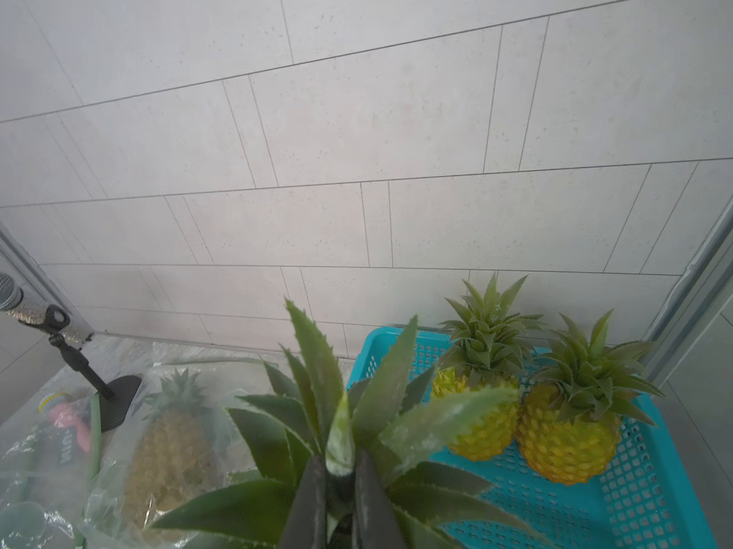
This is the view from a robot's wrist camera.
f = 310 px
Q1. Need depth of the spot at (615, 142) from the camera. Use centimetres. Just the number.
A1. 35.3

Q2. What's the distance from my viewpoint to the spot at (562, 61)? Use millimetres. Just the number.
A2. 322

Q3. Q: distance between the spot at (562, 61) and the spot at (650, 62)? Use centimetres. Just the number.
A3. 7.1

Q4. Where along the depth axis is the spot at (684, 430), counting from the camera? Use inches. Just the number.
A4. 17.1

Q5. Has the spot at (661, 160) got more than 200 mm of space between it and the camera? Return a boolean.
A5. True

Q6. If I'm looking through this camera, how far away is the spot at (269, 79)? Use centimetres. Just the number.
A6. 36.5

